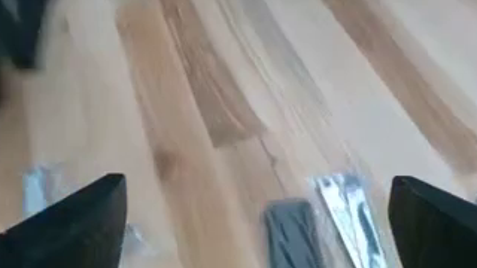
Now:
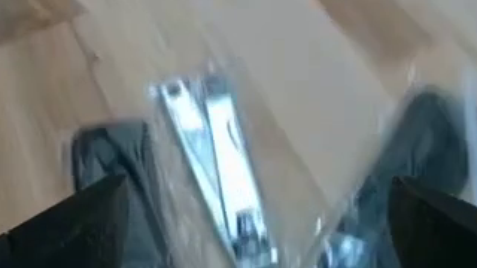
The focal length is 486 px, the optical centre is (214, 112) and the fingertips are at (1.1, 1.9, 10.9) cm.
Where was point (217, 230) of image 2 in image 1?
out of view
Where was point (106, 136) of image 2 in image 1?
[285, 209]
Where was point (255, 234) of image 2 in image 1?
out of view
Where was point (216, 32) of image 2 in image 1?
[352, 146]
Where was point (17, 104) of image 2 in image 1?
[229, 186]
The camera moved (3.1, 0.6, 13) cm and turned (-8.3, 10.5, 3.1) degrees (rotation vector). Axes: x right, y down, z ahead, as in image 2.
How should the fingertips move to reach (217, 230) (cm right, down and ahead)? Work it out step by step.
In image 1: out of view, so can't triangulate
Estimated depth ≈ 16.2 cm
Right of the camera = (x - centre x) * depth / focal length = (217 - 214) * 16.2 / 486 = 0.1 cm
Down from the camera = (y - centre y) * depth / focal length = (230 - 112) * 16.2 / 486 = 3.9 cm
From the fingertips = (right, down, depth) - fingertips = (0.1, 3.9, 16.2) - (1.1, 1.9, 10.9) = (-1.0, 2.0, 5.3) cm
Between the fingers? no
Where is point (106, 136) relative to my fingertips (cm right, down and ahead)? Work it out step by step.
In image 1: (285, 209)
Lens distortion: small
With the camera's turn undone = (285, 209) rotated by (8.3, -10.5, -3.1) degrees = (198, 135)
Disparity in x = 198 - 106 = 92 px
Pixels from centre = 198 - 214 = -16 px
Depth = (focal length * move right - pixels from centre * move ahead) / disparity = (486 * 3.1 - (-16) * 13) / 92 = (1506.6 - (-208)) / 92 = 1714.6 / 92 = 18.6 cm
Right of the camera = (x - centre x) * depth / focal length = (106 - 214) * 18.6 / 486 = -4.1 cm
Down from the camera = (y - centre y) * depth / focal length = (136 - 112) * 18.6 / 486 = 0.9 cm
From the fingertips = (right, down, depth) - fingertips = (-4.1, 0.9, 18.6) - (1.1, 1.9, 10.9) = (-5.2, -1.0, 7.7) cm
Between the fingers? no
